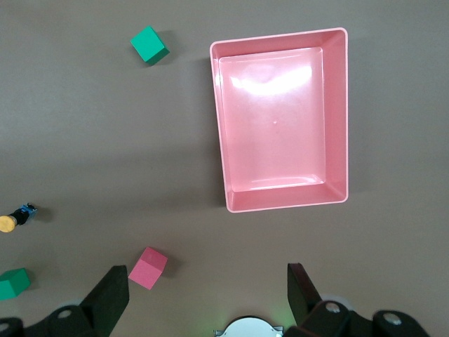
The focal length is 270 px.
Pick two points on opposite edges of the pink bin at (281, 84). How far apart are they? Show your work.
Real size: about 32.3 cm
Opposite edges: (277, 35), (295, 206)
Size in the image = sqrt((295 - 277)^2 + (206 - 35)^2) = 172 px
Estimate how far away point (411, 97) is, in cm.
58.0
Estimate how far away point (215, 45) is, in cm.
48.0
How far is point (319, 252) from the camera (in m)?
0.672
